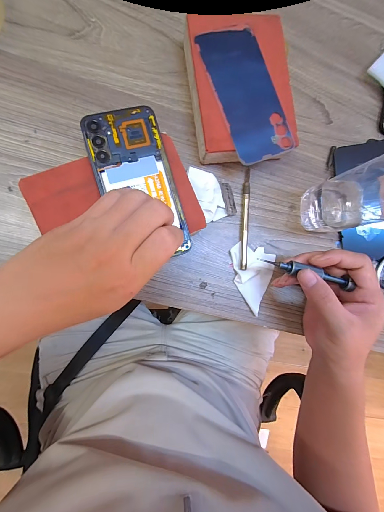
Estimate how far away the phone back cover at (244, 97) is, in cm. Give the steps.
Opposite edges: (222, 30), (270, 159)
Physical size across the line of sight: about 16.1 cm
Apparent size = sqrt((270 - 222)^2 + (159 - 30)^2) = 138 px
Focal length: about 240 px
Distance from the camera = focal length * physical size / apparent size = 240 * 16.1 / 138 = 28.0 cm
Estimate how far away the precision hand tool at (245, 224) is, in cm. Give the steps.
Opposite edges: (246, 166), (242, 270)
Physical size across the line of sight: about 13.3 cm
Apparent size = sqrt((246 - 242)^2 + (270 - 166)^2) = 104 px
Distance from the camera = focal length * physical size / apparent size = 240 * 13.3 / 104 = 30.7 cm
